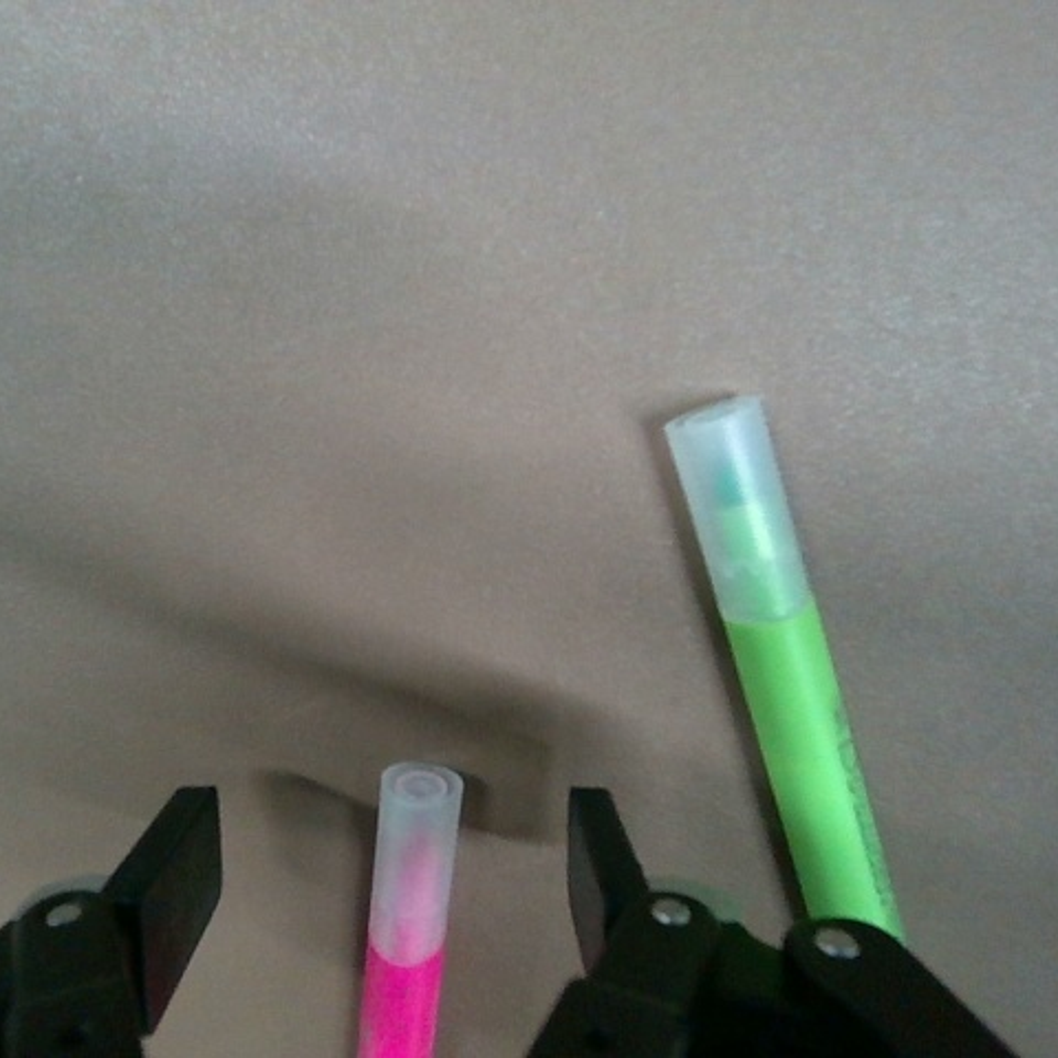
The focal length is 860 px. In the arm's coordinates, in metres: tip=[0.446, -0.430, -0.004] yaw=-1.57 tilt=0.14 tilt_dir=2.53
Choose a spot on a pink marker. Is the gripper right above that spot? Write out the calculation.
Pink marker: pixel (408, 926)
Going straight down, the gripper lands at: (393, 861)
Gap right in the picture ≈ 0.003 m
Gap up in the picture ≈ -0.012 m
Picture right, in the arm's axes = (cos(yaw), sin(yaw)) = (cos(-1.57), sin(-1.57)) = (0.001, -1.000)
Picture up, in the arm's axes = (-sin(yaw), cos(yaw)) = (1.000, 0.001)
Move = gap right · picture right + gap up · picture up = 0.003 · (0.001, -1.000) + (-0.012) · (1.000, 0.001) = (-0.012, -0.003) m
Goal = tip + move = (0.446, -0.430) + (-0.012, -0.003) = (0.434, -0.433) m
Length of the move = √((-0.012)² + (-0.003)²) = 0.012 m
Lined up (within 0.02 m)? 0.012 < 0.02, so yes
